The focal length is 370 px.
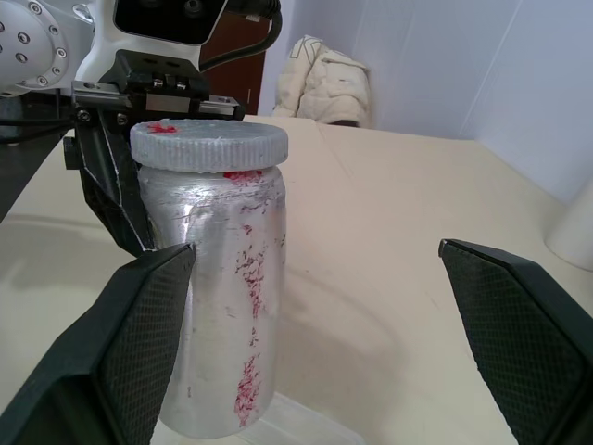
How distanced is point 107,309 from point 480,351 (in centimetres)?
8.0

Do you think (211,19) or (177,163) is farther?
(211,19)

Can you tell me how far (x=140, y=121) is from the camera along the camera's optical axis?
0.503 ft

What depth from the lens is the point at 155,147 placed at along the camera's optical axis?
109 mm

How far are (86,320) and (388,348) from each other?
0.292m

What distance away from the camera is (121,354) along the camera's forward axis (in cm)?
6.1

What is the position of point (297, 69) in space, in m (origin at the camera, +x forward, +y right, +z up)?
(0.942, 0.023, 0.402)

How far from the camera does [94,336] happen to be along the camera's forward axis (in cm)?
6.0

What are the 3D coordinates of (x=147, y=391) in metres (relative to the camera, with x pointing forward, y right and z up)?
(0.070, -0.027, -0.032)

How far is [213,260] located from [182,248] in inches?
0.91

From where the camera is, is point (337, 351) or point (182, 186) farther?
point (337, 351)

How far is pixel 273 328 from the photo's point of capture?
0.143 m

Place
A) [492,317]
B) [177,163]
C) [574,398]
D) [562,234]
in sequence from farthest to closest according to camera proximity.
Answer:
[562,234] → [177,163] → [492,317] → [574,398]

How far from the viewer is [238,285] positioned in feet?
0.396

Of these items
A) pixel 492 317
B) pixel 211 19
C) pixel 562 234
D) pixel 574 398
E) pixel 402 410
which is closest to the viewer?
pixel 574 398

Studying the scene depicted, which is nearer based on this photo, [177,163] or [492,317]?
[492,317]

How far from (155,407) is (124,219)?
0.068m

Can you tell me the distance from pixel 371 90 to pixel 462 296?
1.049 metres

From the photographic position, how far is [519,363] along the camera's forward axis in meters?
0.069

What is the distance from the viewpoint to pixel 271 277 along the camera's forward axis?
0.434ft

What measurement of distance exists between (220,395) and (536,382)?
98 millimetres

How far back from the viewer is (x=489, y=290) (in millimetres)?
79

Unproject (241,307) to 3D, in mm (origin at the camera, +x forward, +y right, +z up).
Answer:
(124, -16, -28)
